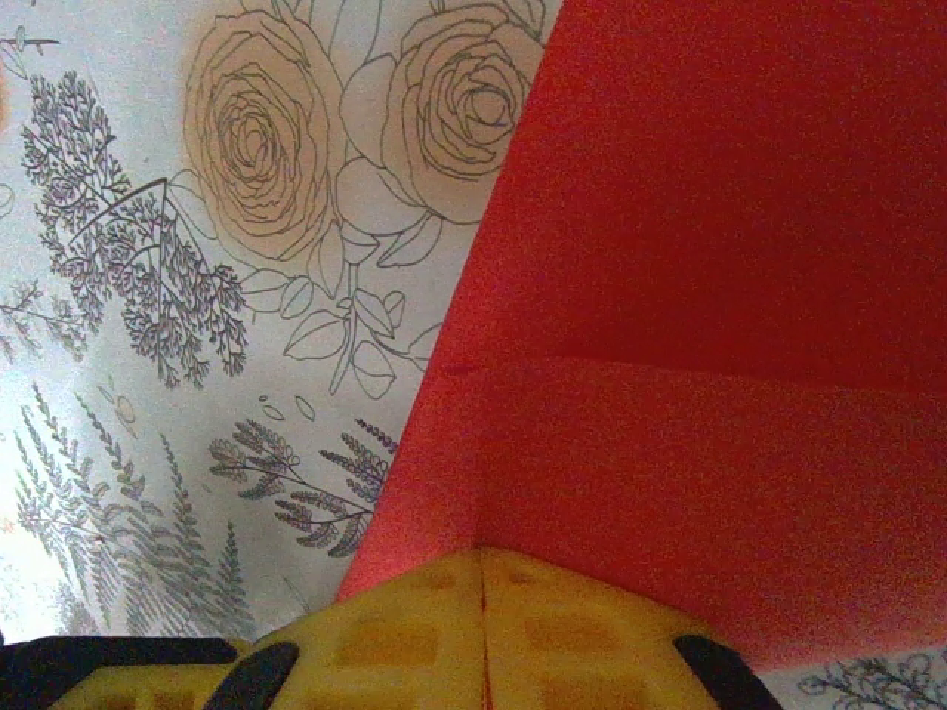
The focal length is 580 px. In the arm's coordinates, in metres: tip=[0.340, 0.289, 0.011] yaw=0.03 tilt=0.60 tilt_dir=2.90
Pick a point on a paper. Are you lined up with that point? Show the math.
Paper: pixel (696, 370)
Going straight down, the gripper lands at: (485, 574)
Error right in the image: about 0.029 m
Error up in the image: about 0.041 m
Image right, in the arm's axes = (cos(yaw), sin(yaw)) = (cos(0.03), sin(0.03)) = (1.000, 0.030)
Image up, in the arm's axes = (-sin(yaw), cos(yaw)) = (-0.030, 1.000)
Move = error right * image right + error up * image up = 0.029 * (1.000, 0.030) + 0.041 * (-0.030, 1.000) = (0.028, 0.042) m
New position = tip + move = (0.340, 0.289) + (0.028, 0.042) = (0.368, 0.331) m
Distance to move = sqrt(0.028^2 + 0.042^2) = 0.050 m
Lined up (within 0.02 m)? 0.050 >= 0.02, so no
